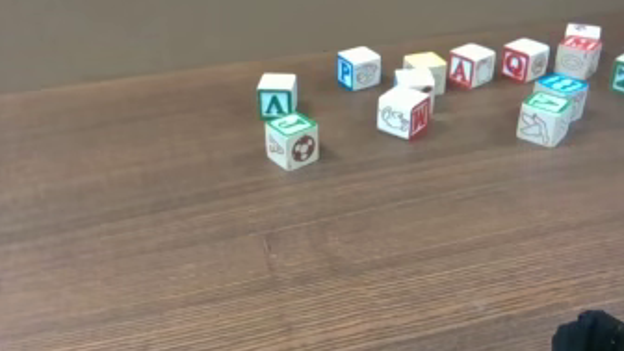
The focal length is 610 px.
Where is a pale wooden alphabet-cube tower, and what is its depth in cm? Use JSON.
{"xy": [292, 130], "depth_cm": 44.2}
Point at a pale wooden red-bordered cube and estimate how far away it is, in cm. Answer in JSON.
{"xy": [524, 52], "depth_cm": 55.2}
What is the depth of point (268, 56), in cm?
64.3
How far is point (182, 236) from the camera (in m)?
0.388
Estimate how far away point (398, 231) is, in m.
0.383
